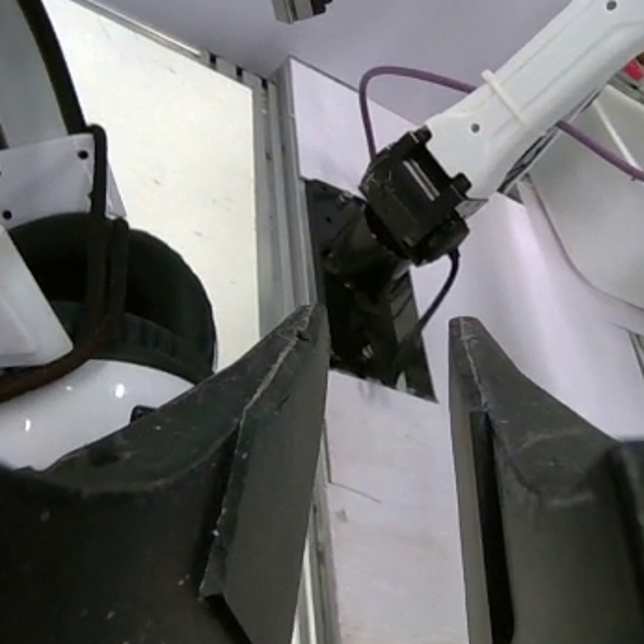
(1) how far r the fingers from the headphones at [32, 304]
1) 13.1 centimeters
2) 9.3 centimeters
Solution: 2) 9.3 centimeters
